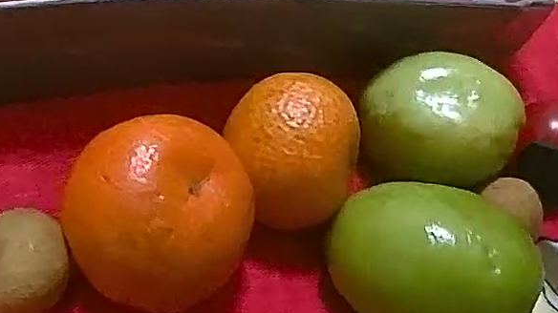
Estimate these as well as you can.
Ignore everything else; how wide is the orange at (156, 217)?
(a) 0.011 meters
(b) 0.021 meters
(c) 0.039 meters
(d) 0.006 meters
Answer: c
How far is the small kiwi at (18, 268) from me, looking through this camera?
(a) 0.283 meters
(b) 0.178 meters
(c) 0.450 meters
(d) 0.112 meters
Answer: d
